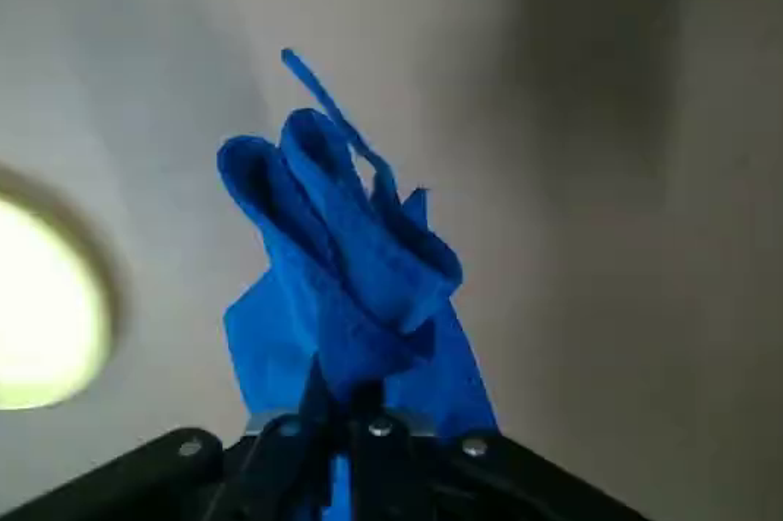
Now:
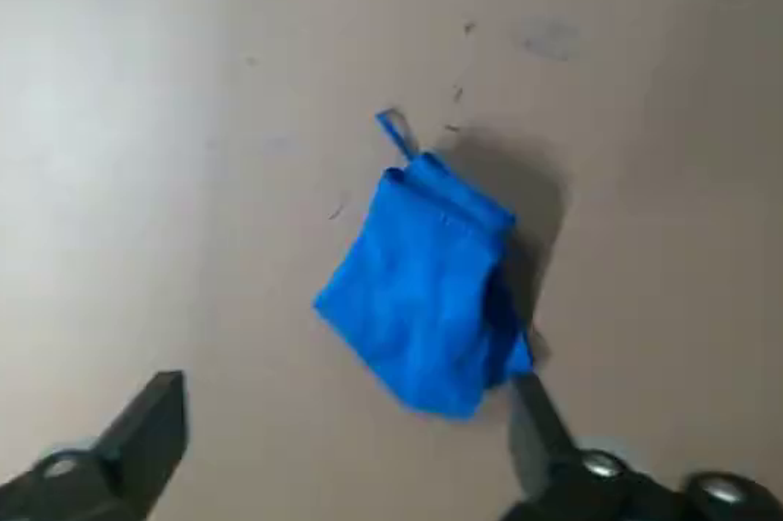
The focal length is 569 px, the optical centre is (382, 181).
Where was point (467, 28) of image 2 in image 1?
out of view
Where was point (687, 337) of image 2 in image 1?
out of view
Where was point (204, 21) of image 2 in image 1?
out of view
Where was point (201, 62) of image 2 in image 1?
out of view
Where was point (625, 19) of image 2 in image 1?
out of view
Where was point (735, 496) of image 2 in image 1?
on the gripper
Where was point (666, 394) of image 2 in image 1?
out of view
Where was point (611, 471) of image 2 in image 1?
on the gripper
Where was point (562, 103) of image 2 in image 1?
out of view
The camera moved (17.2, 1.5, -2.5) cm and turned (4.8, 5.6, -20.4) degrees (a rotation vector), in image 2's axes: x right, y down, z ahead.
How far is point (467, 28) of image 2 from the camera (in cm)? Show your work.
Same point in image 1: out of view, so can't triangulate
Depth ≈ 32.2 cm
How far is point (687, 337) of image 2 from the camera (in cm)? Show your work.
Same point in image 1: out of view, so can't triangulate
Depth ≈ 36.3 cm
